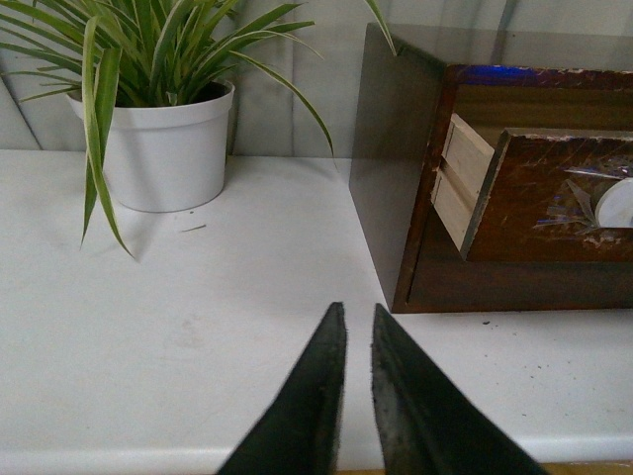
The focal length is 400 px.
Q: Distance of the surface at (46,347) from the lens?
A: Close to 0.282 m.
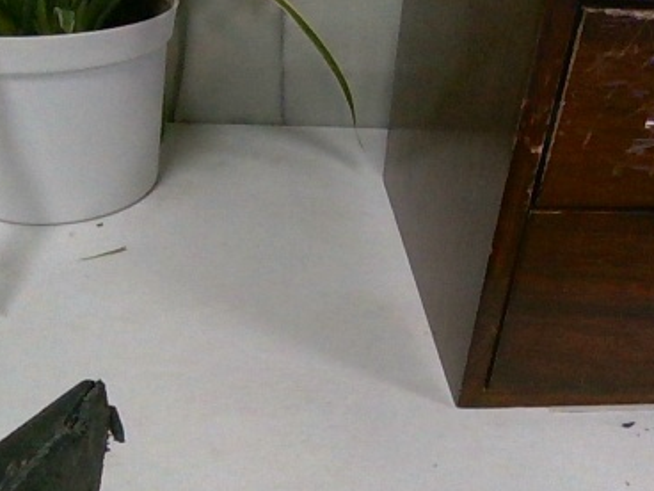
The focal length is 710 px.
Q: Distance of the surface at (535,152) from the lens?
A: Close to 0.257 m.
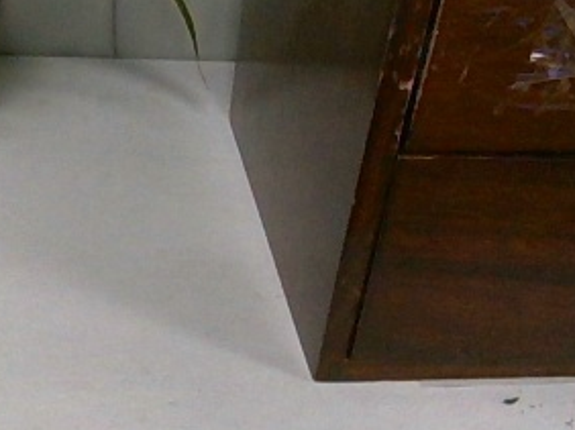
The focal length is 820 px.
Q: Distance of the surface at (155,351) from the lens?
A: Close to 0.340 m.
